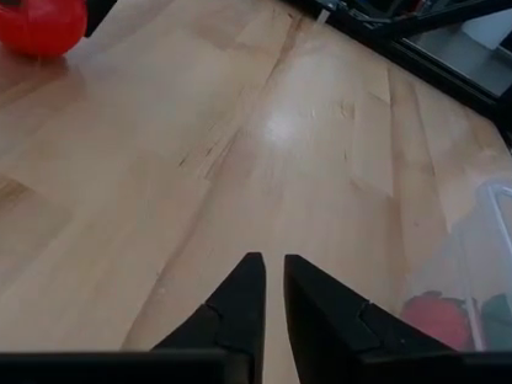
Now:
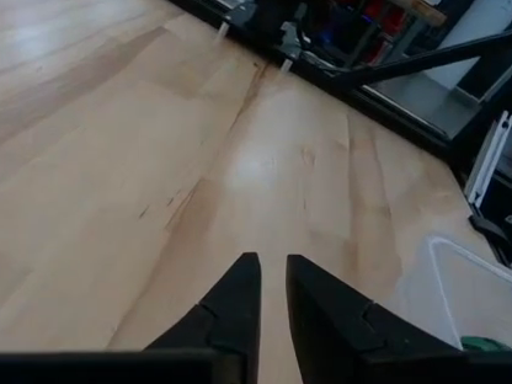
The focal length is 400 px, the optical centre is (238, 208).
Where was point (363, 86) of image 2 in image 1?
[403, 39]
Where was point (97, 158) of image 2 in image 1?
[135, 105]
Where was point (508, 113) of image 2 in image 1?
out of view
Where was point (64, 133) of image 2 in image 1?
[100, 80]
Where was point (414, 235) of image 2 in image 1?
[459, 193]
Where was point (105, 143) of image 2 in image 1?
[141, 91]
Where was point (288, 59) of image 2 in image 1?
[325, 10]
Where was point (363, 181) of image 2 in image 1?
[405, 137]
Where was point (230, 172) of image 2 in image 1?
[269, 124]
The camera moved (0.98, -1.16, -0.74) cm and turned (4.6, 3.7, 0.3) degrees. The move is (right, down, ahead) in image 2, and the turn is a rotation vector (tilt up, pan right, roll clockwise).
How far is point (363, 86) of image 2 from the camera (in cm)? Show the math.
Match in image 1: (403, 39)
Lens distortion: small
With the camera's turn undone = (403, 39) rotated by (-4.6, -3.7, -0.3) degrees = (368, 78)
Parallax in y = 78 - 86 = -8 px, too small to triangulate
Depth by eye: about 64.3 cm
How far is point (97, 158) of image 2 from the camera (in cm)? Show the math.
Match in image 1: (135, 105)
Lens distortion: small
With the camera's turn undone = (135, 105) rotated by (-4.6, -3.7, -0.3) degrees = (109, 138)
Parallax in y = 138 - 158 = -20 px
Pixels from centre = 138 - 208 = -70 px
Depth = (focal length * move down - pixels from centre * move ahead) / parallax = (400 * (-1.16) - (-70) * (-0.74)) / (-20) = (-464 - 51.8) / (-20) = -515.8 / (-20) = 25.8 cm
